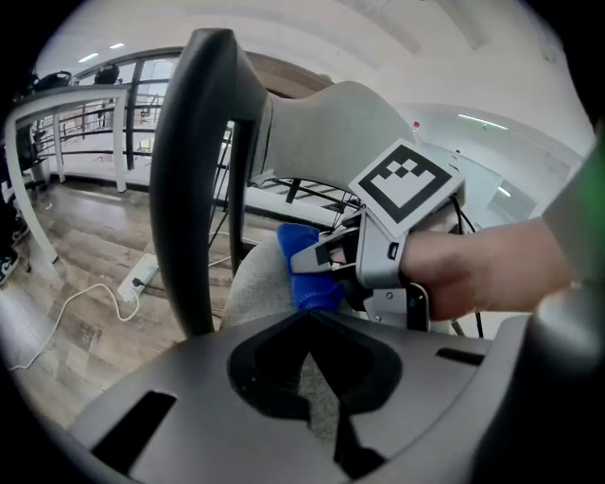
What depth does the camera see the point at (x=247, y=226) at, in inches?
35.0 in.

Along the viewing direction, how far away is the point at (x=352, y=141), in inches?
10.7 in.

the point at (x=423, y=216) further than 6 in from cam
(yes/no)
No.

What depth would a depth sensor at the camera report for the point at (x=325, y=246), in inches?
5.4 in.

